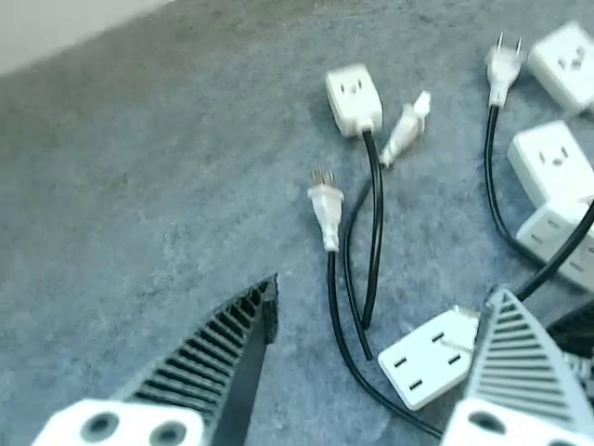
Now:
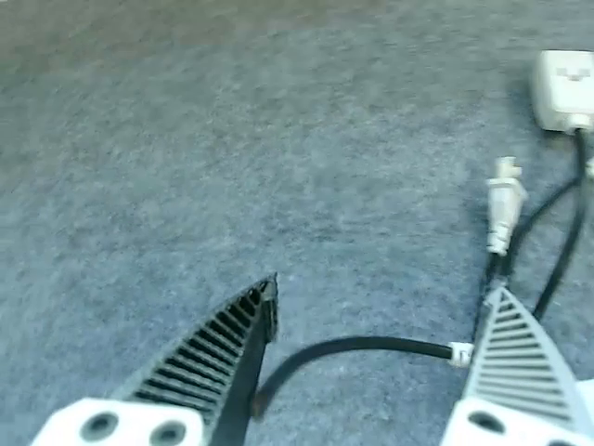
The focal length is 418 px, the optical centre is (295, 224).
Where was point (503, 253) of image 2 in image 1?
[336, 248]
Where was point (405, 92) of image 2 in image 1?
[232, 136]
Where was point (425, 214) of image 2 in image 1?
[271, 235]
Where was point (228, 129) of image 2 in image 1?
[83, 213]
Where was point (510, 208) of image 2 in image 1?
[330, 210]
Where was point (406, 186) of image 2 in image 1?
[251, 216]
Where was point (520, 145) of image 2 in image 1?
[332, 154]
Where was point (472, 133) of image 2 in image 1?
[294, 155]
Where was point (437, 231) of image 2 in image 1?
[284, 247]
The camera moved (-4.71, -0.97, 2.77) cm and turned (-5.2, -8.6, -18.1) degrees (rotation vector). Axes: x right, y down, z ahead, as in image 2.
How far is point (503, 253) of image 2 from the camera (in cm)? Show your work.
Match in image 1: (336, 248)
Lens distortion: small
With the camera's turn undone = (336, 248) rotated by (5.2, 8.6, 18.1) degrees = (396, 233)
Shift in x = 396 − 503 = -107 px
Pixels from centre = 396 − 295 = 101 px
Depth = (focal length × move right − pixels from centre × move ahead) / shift = (418 × (-4.71) − 101 × 2.77) / (-107) = (-1968.78 − 279.77) / (-107) = -2248.55 / (-107) = 21.0 cm
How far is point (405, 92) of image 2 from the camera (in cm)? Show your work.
Match in image 1: (232, 136)
Lens distortion: small
With the camera's turn undone = (232, 136) rotated by (5.2, 8.6, 18.1) degrees = (330, 91)
Shift in x = 330 − 405 = -75 px
Pixels from centre = 330 − 295 = 35 px
Depth = (focal length × move right − pixels from centre × move ahead) / shift = (418 × (-4.71) − 35 × 2.77) / (-75) = (-1968.78 − 96.95) / (-75) = -2065.73 / (-75) = 27.5 cm
